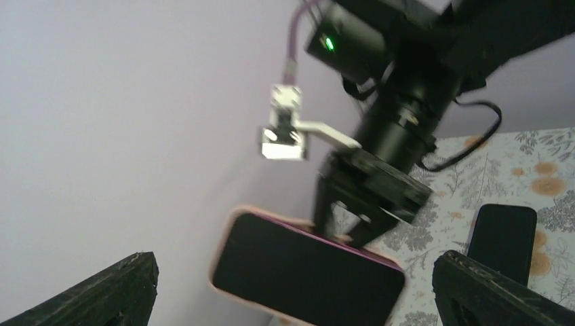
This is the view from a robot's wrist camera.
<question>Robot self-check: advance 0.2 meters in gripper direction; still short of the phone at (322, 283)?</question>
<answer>No</answer>
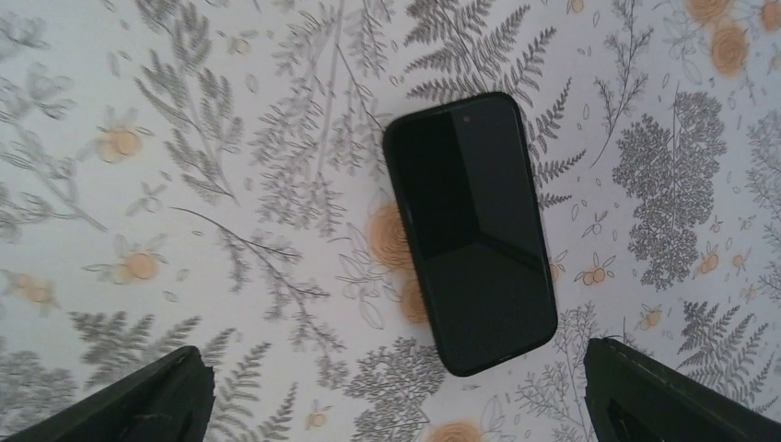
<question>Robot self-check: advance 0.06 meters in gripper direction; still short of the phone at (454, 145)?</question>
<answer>Yes</answer>
